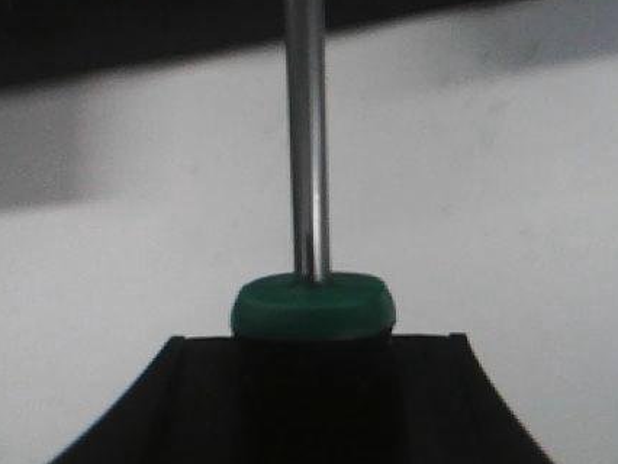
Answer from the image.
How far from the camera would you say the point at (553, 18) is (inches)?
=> 19.8 inches
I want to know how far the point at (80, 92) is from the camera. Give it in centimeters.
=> 50.7 centimeters
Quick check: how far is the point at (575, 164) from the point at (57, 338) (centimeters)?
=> 33.8 centimeters
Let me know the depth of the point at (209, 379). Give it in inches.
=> 3.7 inches
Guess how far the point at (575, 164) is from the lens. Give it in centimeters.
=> 45.6 centimeters
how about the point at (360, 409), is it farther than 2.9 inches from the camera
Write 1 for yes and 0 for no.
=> 1
